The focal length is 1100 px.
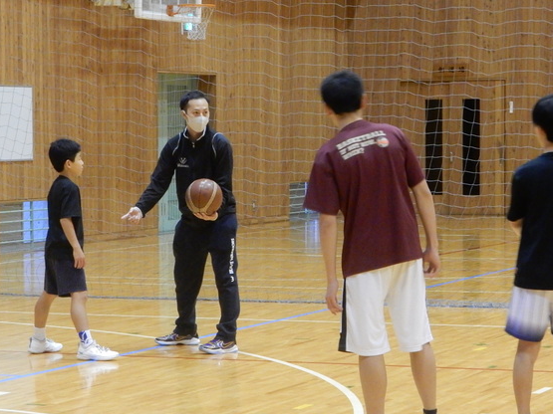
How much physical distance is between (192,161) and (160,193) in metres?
0.32

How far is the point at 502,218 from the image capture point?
60.9ft

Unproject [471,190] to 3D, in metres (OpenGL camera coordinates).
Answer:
(3.36, 0.28, -18.87)

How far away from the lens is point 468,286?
1042 cm

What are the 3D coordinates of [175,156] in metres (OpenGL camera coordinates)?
(-0.67, 0.33, -7.26)

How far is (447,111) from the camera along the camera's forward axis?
1920 centimetres

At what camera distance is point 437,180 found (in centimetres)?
1898

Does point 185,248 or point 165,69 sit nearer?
point 185,248

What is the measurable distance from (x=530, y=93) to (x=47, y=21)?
825 centimetres

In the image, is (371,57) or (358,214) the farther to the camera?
(371,57)

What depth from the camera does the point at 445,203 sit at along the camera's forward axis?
18967 millimetres

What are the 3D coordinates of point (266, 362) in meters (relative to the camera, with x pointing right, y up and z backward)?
(-0.06, -0.97, -6.80)

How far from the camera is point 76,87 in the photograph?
50.7 feet

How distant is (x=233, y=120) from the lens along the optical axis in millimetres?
17792

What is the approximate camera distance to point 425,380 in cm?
463

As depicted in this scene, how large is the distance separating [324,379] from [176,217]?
457 inches

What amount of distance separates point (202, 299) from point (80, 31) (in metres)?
6.84

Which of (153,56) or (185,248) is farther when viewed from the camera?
(153,56)

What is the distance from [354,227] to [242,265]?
8.20m

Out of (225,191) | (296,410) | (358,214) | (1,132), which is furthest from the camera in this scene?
(1,132)

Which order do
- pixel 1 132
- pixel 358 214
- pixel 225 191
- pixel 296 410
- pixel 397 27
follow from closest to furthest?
pixel 358 214, pixel 296 410, pixel 225 191, pixel 1 132, pixel 397 27

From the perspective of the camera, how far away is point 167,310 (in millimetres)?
9135

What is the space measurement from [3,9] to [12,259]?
3.34m
